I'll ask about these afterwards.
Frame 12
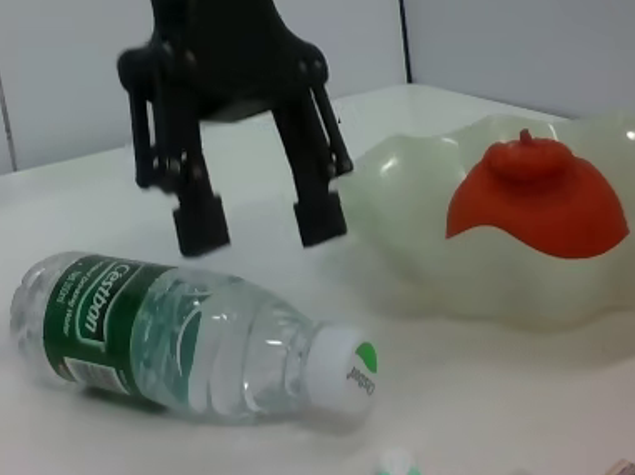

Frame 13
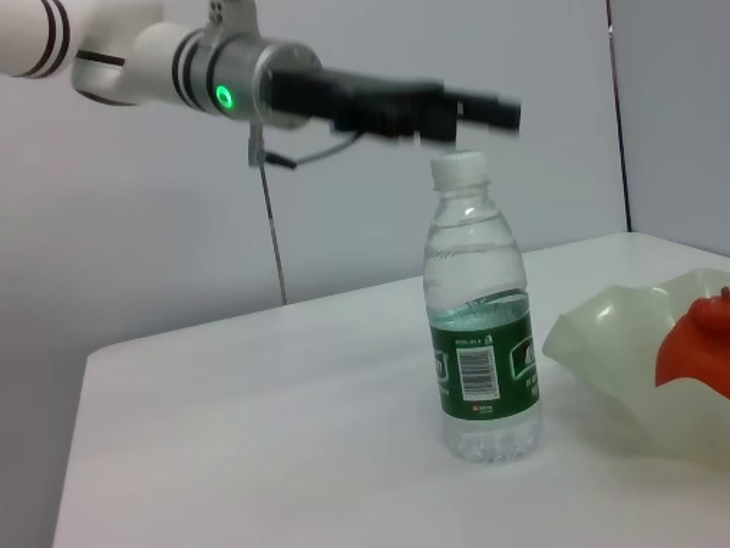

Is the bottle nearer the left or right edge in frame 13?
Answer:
Right.
